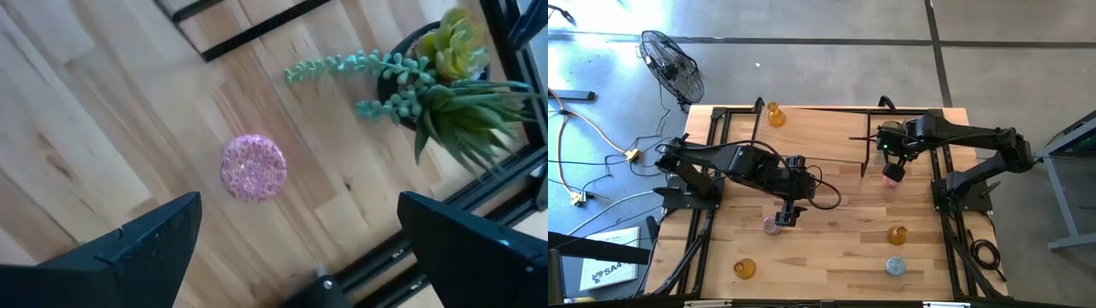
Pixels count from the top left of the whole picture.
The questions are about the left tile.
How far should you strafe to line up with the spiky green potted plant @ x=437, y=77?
Right 12.2 centimetres
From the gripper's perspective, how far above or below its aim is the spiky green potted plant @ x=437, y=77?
Up 3.4 centimetres
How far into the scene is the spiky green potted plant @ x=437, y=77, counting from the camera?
About 23.2 centimetres
